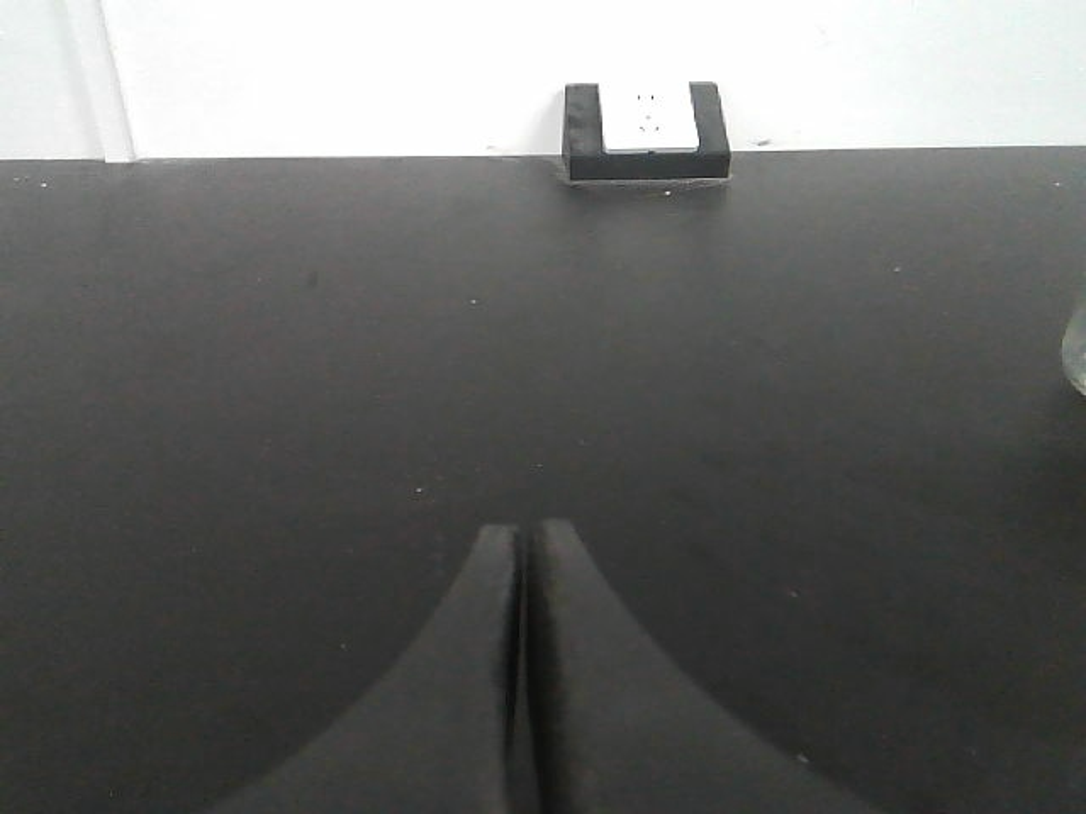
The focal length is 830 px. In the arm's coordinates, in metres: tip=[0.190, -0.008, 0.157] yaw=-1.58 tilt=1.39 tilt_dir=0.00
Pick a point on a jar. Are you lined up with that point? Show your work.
Jar: pixel (1076, 350)
Where the gripper would land if lowered straight down: below the picture
Gap right in the picture ≈ 0.282 m
Gap up in the picture ≈ 0.277 m
Picture right, in the arm's axes = (cos(yaw), sin(yaw)) = (cos(-1.58), sin(-1.58)) = (-0.009, -1.000)
Picture up, in the arm's axes = (-sin(yaw), cos(yaw)) = (1.000, -0.009)
Move = gap right × picture right + gap up × picture up = 0.282 × (-0.009, -1.000) + 0.277 × (1.000, -0.009) = (0.274, -0.284) m
New position = tip + move = (0.190, -0.008) + (0.274, -0.284) = (0.464, -0.292) m
Length of the move = √(0.274² + (-0.284)²) = 0.395 m
Lined up (within 0.02 m)? 0.395 ≥ 0.02, so no
